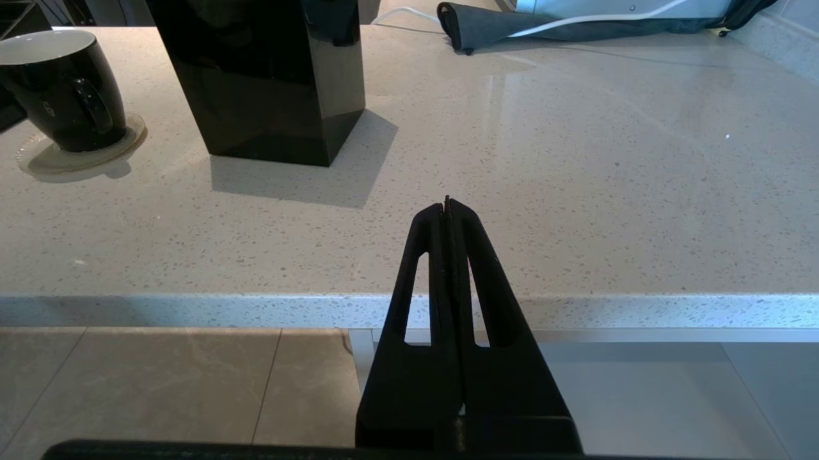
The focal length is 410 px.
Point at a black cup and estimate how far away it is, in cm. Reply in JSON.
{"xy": [61, 89], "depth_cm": 37.0}
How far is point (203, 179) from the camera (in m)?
0.386
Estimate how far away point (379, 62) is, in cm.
58.4
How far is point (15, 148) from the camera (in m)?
0.432
